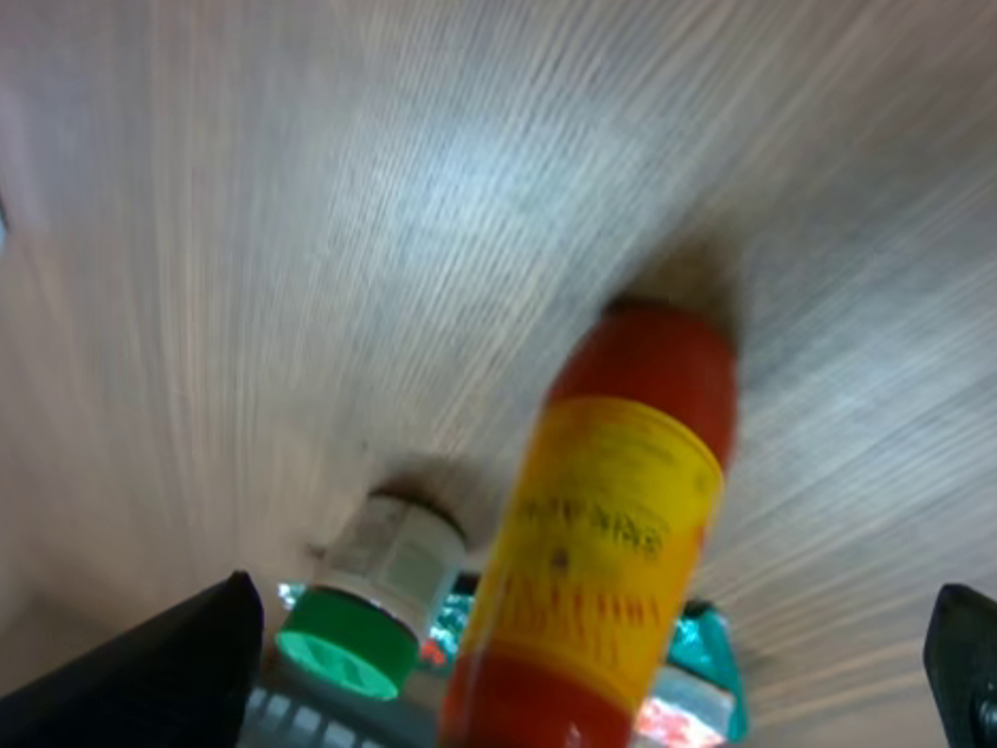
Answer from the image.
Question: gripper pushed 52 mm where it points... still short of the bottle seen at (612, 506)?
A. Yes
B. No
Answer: A

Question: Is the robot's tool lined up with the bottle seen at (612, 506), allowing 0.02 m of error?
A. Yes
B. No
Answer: B

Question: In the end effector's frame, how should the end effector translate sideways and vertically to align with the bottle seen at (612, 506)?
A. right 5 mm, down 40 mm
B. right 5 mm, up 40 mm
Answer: A

